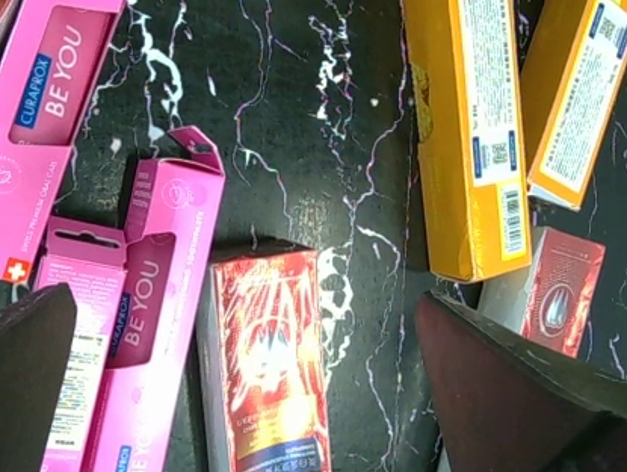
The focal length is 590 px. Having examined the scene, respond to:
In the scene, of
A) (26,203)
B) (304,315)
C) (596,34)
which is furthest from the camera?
(596,34)

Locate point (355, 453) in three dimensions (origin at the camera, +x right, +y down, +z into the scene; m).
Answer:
(0.026, 0.136, 0.374)

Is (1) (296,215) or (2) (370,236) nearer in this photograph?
(1) (296,215)

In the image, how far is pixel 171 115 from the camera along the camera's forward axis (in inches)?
11.62

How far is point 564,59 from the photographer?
14.80 inches

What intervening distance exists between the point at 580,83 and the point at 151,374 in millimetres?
308

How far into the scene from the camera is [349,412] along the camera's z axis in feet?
1.208

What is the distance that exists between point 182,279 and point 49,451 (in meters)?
0.095

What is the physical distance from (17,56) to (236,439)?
200mm

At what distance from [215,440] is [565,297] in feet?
0.783

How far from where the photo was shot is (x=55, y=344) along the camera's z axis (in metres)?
0.130

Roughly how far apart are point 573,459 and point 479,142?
0.279m

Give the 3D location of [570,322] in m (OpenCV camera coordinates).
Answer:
(0.164, 0.056, 0.396)

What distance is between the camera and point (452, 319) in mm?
130

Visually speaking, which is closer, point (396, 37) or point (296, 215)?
point (296, 215)

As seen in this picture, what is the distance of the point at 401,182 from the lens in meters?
0.370

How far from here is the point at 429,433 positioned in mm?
402

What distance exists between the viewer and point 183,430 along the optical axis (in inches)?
12.42

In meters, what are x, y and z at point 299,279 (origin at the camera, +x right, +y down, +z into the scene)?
(-0.007, 0.021, 0.293)

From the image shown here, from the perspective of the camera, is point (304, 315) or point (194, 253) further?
point (304, 315)

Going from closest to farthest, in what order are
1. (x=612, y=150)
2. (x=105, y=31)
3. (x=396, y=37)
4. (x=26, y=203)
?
(x=26, y=203) < (x=105, y=31) < (x=396, y=37) < (x=612, y=150)

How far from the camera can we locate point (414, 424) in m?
0.395

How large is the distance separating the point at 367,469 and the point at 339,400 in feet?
0.179
